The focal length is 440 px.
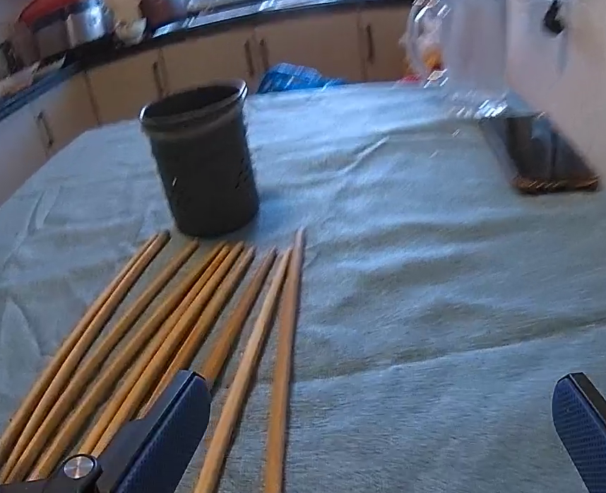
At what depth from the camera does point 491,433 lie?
162mm

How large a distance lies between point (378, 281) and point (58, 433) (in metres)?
0.213

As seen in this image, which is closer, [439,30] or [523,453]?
[523,453]

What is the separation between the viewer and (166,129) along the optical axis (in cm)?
27.9

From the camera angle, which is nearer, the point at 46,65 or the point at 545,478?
the point at 545,478

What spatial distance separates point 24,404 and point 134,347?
0.085m

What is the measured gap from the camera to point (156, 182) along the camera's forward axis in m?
0.441

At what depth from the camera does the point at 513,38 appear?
785mm

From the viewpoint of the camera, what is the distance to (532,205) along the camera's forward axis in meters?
0.299

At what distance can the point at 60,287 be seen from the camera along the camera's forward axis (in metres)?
0.315

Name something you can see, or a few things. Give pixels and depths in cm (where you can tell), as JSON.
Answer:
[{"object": "teal cloth", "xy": [496, 273], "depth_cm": 24.7}, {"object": "dark phone", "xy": [545, 160], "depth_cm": 33.6}, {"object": "dark round holder", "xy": [206, 175], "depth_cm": 30.2}, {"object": "glass jug", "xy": [466, 61]}]

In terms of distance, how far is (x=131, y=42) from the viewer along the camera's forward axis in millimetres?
1544

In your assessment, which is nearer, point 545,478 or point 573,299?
point 545,478

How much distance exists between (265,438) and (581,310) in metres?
0.184

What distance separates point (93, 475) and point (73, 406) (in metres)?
0.181

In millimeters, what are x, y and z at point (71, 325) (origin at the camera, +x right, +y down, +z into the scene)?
(-167, 54, 275)

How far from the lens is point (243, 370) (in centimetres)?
21.4

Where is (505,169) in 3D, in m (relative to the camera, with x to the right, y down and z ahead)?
(0.176, -0.069, 0.347)
